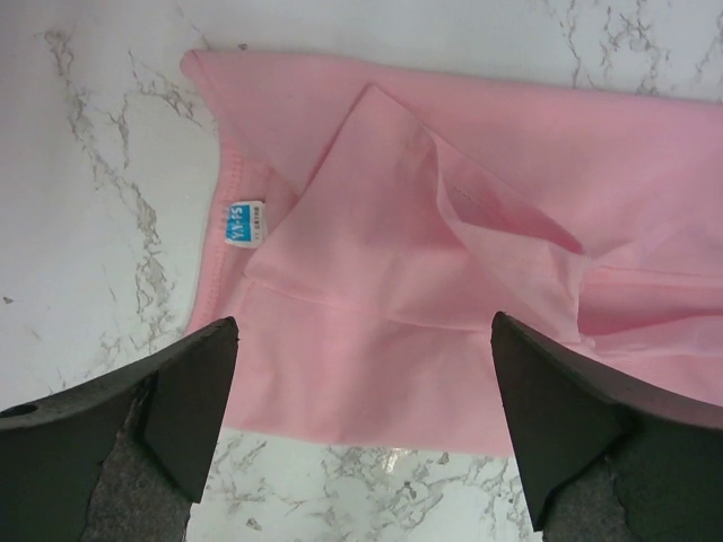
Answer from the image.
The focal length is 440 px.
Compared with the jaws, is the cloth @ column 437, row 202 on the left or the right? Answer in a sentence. Relative to the gripper, the cloth @ column 437, row 202 is on the right.
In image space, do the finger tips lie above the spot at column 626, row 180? No.
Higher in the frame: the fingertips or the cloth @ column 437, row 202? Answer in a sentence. In the frame, the cloth @ column 437, row 202 appears higher than the fingertips.
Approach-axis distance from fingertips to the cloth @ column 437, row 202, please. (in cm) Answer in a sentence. In the pointing direction, the distance still to close between the jaws and the cloth @ column 437, row 202 is 10.1 cm.
